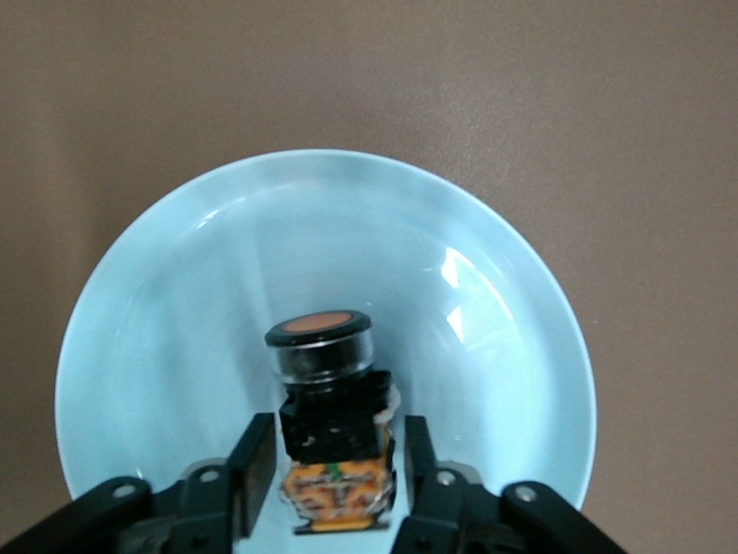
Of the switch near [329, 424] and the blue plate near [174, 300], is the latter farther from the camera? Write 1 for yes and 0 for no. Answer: 1
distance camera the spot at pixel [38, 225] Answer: 168 mm.
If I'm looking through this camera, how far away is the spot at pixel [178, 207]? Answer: 151 mm.
